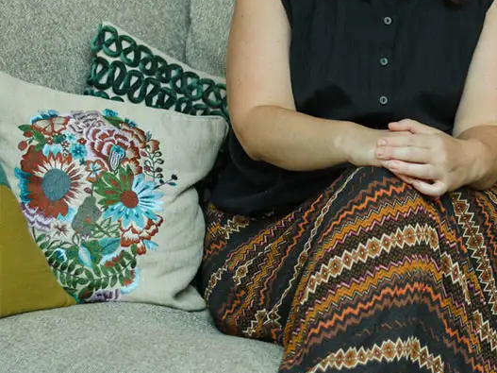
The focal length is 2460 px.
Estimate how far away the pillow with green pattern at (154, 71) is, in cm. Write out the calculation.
Edges: (91, 58), (225, 85)
Real size ≈ 20.8 cm
Size in pixels = sqrt((225 - 91)^2 + (85 - 58)^2) = 137 px
Depth = focal length * real size / size in pixels = 2460 * 20.8 / 137 = 373.5 cm
